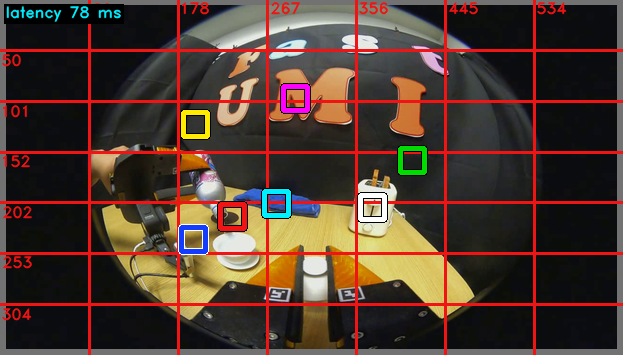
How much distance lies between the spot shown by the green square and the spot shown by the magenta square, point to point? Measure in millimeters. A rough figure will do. 567 mm.
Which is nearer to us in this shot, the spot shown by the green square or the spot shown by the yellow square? The spot shown by the green square.
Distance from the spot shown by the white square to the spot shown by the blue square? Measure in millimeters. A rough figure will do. 498 mm.
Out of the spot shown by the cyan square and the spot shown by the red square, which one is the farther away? The spot shown by the cyan square.
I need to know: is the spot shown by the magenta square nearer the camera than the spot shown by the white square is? No.
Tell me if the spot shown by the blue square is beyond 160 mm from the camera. Yes.
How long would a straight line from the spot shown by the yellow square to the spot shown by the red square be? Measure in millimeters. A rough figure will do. 854 mm.
